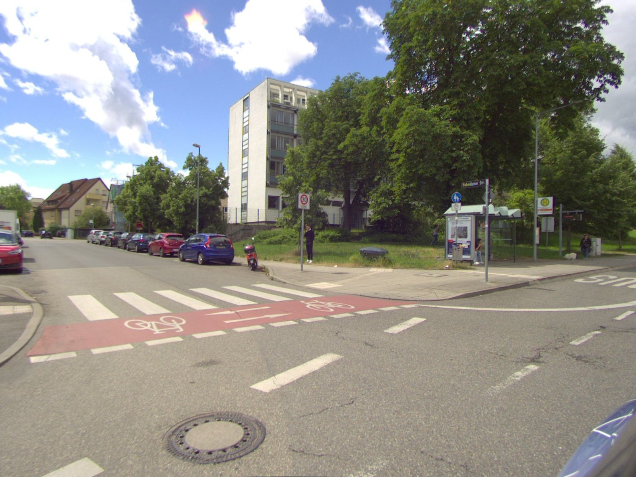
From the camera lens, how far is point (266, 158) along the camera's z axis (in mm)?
46292

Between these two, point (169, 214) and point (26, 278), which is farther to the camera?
point (169, 214)

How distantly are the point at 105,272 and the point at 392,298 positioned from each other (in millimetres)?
10531

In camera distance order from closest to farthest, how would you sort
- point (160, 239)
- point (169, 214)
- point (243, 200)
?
point (160, 239) → point (169, 214) → point (243, 200)

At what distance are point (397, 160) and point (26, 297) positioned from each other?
2256 cm

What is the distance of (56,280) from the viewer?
36.5 feet

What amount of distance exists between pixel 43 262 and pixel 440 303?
17.3 metres

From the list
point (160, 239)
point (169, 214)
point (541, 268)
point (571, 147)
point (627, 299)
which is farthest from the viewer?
point (169, 214)

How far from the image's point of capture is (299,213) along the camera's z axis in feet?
73.1

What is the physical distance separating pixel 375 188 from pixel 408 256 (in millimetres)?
10433

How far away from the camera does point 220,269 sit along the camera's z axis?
15901mm

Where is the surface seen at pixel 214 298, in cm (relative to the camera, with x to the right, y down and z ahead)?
(-246, 136, 914)

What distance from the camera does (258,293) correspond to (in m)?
10.0

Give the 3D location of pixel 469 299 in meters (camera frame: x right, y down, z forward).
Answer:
(3.73, 1.45, 10.11)

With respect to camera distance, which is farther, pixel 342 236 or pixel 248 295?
pixel 342 236

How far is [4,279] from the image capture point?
1103cm

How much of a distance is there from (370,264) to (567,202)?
71.8ft

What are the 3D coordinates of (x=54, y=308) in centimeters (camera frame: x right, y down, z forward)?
(-521, 134, 744)

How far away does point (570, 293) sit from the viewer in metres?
11.7

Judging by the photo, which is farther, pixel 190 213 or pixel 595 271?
pixel 190 213

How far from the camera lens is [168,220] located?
1772 inches

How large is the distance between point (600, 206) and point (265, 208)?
31.2 metres

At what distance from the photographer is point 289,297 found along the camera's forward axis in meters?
9.61
